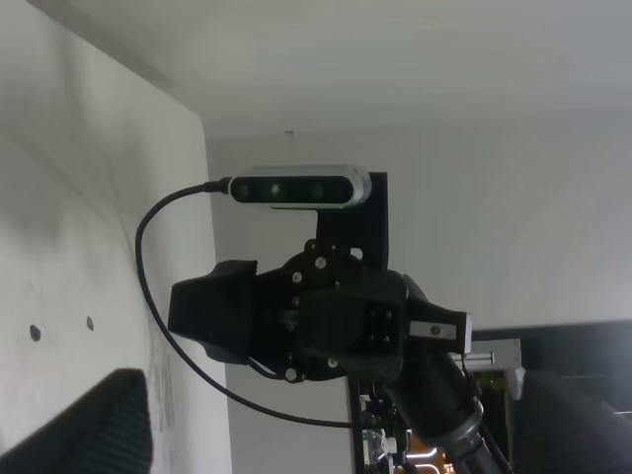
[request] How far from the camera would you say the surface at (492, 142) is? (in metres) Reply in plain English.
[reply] The surface at (492, 142) has a depth from the camera of 0.912 m.
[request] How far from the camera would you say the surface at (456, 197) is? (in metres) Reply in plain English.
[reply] The surface at (456, 197) has a depth from the camera of 0.921 m.
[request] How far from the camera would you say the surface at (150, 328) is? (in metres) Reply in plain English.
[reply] The surface at (150, 328) has a depth from the camera of 0.542 m.
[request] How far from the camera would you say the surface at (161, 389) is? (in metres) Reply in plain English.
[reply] The surface at (161, 389) has a depth from the camera of 0.552 m.
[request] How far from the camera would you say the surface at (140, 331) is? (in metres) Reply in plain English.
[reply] The surface at (140, 331) has a depth from the camera of 0.516 m.
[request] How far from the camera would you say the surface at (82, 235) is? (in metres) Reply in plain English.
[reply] The surface at (82, 235) has a depth from the camera of 0.422 m.
